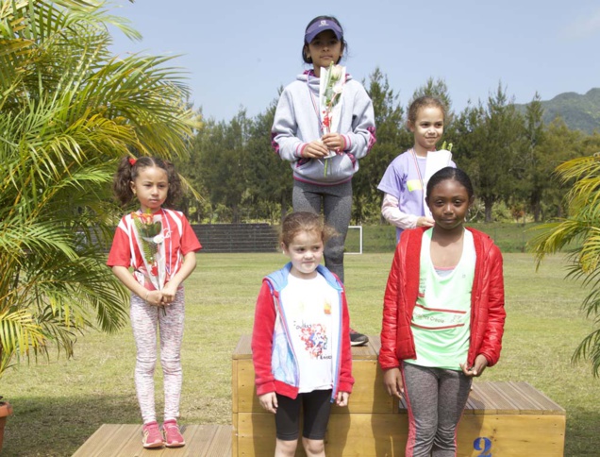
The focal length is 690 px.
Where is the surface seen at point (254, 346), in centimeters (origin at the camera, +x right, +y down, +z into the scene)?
(-21, 55, 322)

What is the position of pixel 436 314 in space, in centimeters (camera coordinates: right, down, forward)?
(63, 40, 320)

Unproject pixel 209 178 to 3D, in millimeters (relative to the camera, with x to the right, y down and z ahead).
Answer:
(-6053, -3327, 46344)

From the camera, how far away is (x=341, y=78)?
389cm

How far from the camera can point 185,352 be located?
859cm

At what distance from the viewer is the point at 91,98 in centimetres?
452

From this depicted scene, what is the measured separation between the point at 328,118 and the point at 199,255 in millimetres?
32061

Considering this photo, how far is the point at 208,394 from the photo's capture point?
21.8 feet

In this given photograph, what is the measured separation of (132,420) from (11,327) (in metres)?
2.02

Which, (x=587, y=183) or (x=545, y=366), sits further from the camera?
(x=545, y=366)

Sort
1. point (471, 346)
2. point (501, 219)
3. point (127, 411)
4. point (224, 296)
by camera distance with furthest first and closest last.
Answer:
point (501, 219), point (224, 296), point (127, 411), point (471, 346)

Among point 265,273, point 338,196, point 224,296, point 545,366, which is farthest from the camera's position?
point 265,273

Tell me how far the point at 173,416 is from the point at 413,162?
2.05 m

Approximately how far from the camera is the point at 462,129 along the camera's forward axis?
4234 cm

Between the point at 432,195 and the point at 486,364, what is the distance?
82 cm

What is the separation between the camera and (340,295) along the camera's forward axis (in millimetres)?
3305

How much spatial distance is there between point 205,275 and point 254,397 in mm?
17666

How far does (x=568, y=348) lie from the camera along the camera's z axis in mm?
8875

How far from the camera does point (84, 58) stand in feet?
15.8

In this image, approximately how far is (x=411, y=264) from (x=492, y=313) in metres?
0.43

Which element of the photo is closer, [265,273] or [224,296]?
[224,296]

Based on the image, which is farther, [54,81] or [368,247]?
[368,247]

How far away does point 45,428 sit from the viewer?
18.5 ft
